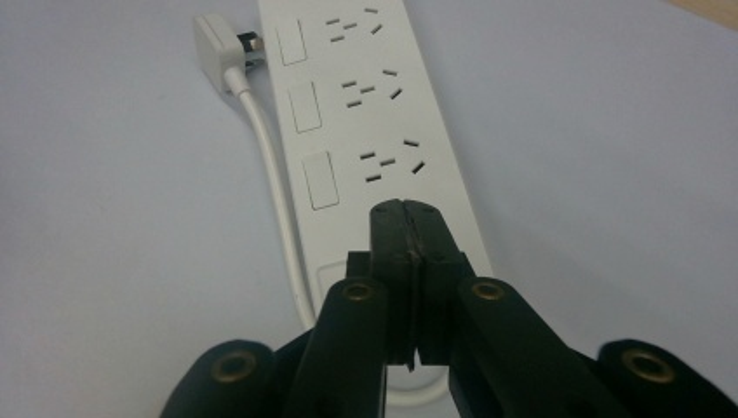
(1) What's the distance to the power strip near <366, 122> from the camera position? Measure in m.
Solution: 0.198 m
(2) How far would I have to move to get from the spot at <310, 319> to the spot at <333, 201> in a straight line? Measure in m.
Solution: 0.062 m
(3) Pick the farther one: the spot at <333, 201> or the spot at <51, 143>.
Solution: the spot at <51, 143>
